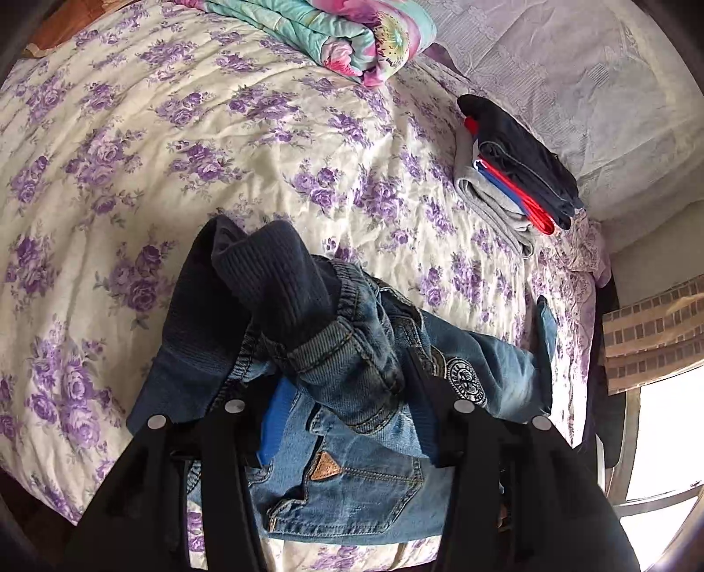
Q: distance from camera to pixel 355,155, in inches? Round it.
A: About 10 in
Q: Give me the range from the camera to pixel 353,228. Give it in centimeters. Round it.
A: About 24 cm
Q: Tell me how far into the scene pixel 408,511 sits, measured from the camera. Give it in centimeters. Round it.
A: About 17 cm
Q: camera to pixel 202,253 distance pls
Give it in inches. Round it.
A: About 5 in
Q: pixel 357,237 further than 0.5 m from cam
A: No
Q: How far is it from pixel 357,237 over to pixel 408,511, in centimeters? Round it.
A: About 25 cm
